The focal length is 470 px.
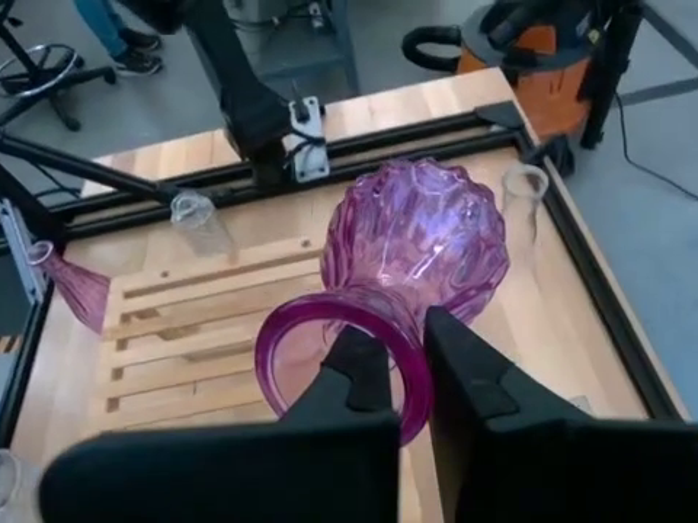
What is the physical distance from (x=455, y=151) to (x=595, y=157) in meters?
1.274

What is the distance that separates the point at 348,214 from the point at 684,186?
5.969 feet

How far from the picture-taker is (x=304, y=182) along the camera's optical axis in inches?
27.89

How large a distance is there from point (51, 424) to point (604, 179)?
5.618ft

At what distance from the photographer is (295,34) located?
2075 mm

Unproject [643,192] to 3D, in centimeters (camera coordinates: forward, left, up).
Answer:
(157.5, -99.5, 23.3)

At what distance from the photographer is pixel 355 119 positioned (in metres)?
0.778

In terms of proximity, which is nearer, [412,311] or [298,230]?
[412,311]

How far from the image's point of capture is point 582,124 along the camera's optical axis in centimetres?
165.2

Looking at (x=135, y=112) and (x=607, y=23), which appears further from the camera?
(x=135, y=112)

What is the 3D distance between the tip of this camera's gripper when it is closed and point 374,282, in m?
0.020

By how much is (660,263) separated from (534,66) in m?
0.709

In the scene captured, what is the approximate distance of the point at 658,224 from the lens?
149.8 centimetres

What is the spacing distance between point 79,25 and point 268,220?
3050mm

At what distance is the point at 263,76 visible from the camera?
1.943 metres

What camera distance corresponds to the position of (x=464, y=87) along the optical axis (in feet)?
2.539

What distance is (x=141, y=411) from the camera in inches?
15.09

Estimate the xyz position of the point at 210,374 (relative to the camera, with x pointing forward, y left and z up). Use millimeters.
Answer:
(397, 116, -94)

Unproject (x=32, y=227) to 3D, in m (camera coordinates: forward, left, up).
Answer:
(0.699, 0.467, 0.050)

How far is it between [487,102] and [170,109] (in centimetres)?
197.4

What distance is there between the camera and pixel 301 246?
1.493ft

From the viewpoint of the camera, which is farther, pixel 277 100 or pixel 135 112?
pixel 135 112

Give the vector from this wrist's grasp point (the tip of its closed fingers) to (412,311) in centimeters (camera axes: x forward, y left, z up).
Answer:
(1.4, -0.5, 0.5)

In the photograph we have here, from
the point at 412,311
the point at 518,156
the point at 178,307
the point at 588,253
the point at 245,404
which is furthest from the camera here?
the point at 518,156

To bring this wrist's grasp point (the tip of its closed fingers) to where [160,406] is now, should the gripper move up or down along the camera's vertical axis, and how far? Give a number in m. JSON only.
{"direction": "down", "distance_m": 0.099}

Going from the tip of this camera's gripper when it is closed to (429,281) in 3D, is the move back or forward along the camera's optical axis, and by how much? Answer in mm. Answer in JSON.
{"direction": "forward", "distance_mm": 21}

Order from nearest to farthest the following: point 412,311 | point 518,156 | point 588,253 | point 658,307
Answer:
point 412,311
point 588,253
point 518,156
point 658,307
